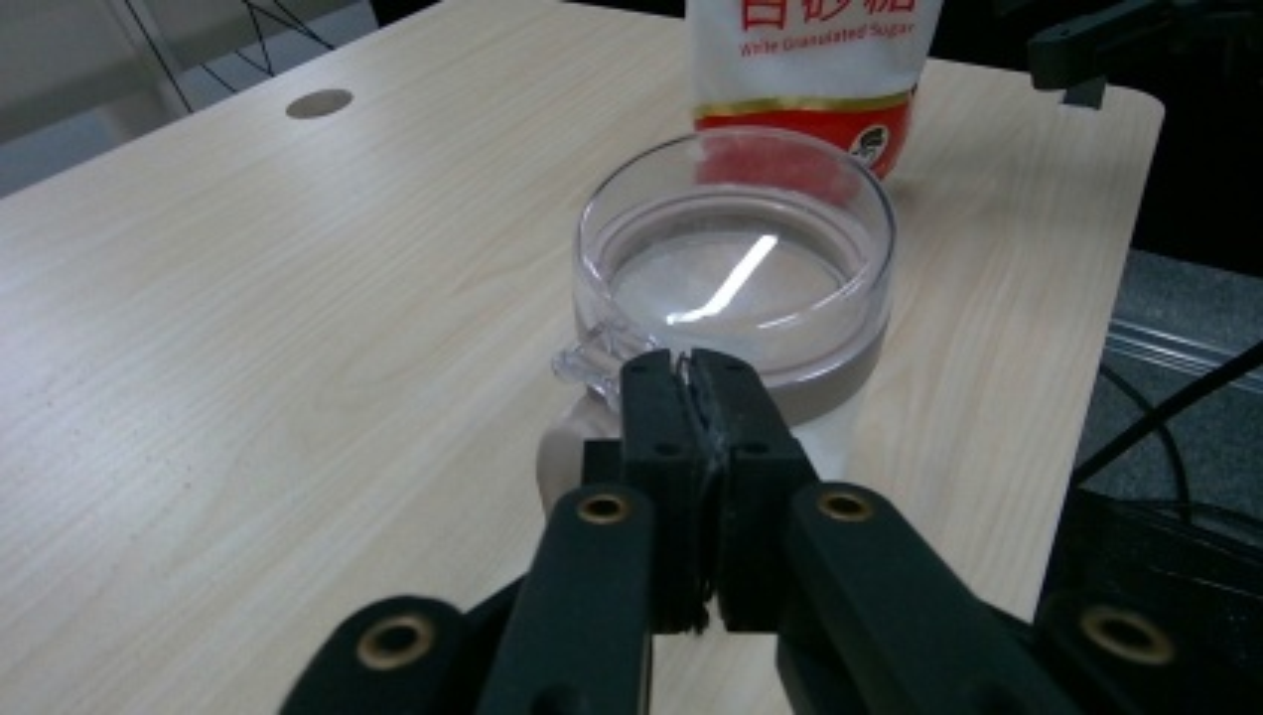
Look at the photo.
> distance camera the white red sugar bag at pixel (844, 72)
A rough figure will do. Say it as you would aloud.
two hundred eighty millimetres
